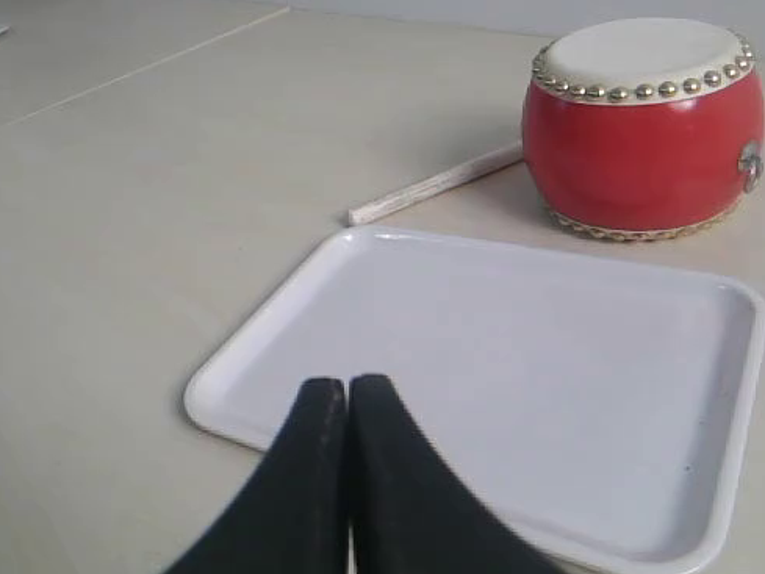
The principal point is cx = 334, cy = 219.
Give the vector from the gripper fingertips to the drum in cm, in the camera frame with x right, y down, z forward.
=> (17.0, -8.6, 30.9)
